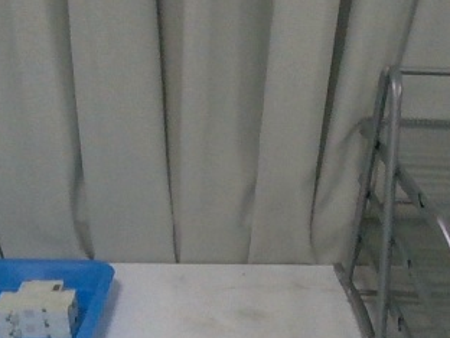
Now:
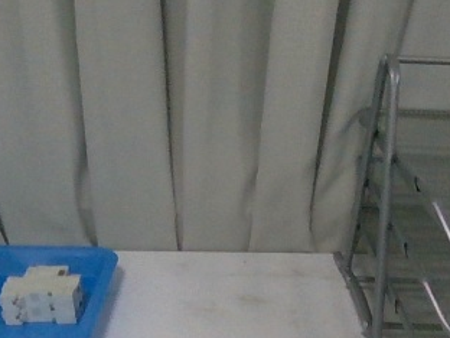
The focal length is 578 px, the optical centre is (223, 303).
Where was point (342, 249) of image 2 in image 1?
[343, 260]
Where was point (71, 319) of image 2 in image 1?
[66, 336]
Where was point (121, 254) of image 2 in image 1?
[118, 267]
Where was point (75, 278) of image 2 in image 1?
[70, 293]
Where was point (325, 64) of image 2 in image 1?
[325, 74]
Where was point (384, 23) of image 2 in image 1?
[385, 33]
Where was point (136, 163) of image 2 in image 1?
[132, 175]
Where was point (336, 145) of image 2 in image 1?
[337, 156]
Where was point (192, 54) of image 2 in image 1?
[189, 64]
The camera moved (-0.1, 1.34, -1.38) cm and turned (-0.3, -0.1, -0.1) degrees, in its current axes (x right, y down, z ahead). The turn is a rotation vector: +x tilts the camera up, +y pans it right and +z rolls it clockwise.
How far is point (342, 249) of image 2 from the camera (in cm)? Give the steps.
In image 1: (343, 260)
Lens distortion: small
Without the rotation = (343, 260) rotated by (0.3, 0.1, 0.1) degrees = (344, 257)
Disparity in y = 257 - 249 = 8 px, too small to triangulate
Depth ≈ 74.7 cm
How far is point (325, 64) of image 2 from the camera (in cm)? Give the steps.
In image 1: (325, 74)
Lens distortion: small
Without the rotation = (325, 74) rotated by (0.3, 0.1, 0.1) degrees = (327, 71)
Disparity in y = 71 - 64 = 7 px, too small to triangulate
Depth ≈ 60.8 cm
